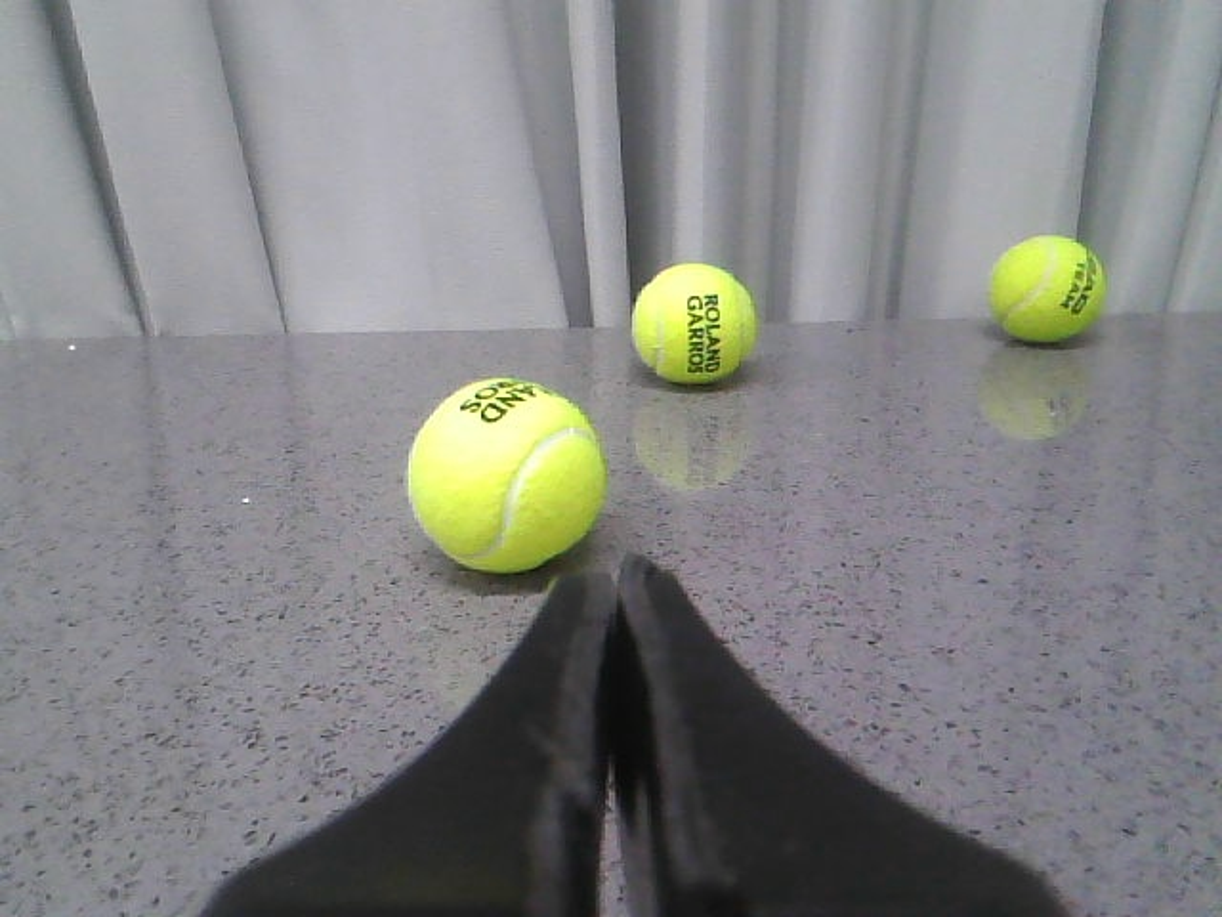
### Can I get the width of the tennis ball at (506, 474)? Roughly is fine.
about 0.07 meters

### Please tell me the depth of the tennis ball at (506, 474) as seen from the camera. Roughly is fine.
about 0.30 meters

